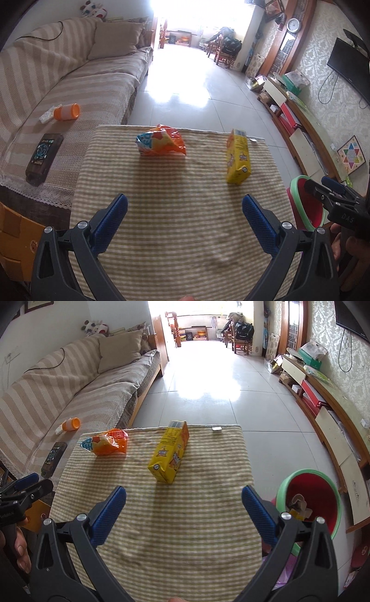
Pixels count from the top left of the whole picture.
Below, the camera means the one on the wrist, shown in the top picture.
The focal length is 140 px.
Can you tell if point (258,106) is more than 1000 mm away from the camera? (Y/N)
Y
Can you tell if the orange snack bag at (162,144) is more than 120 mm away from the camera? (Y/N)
Y
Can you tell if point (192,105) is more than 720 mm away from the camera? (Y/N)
Y
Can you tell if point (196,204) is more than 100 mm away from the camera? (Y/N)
Y
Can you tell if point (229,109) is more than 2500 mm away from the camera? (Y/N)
N
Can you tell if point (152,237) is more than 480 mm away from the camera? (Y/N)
N
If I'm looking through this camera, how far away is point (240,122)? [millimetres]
Around 1290 mm
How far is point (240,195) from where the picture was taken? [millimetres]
Around 305 mm
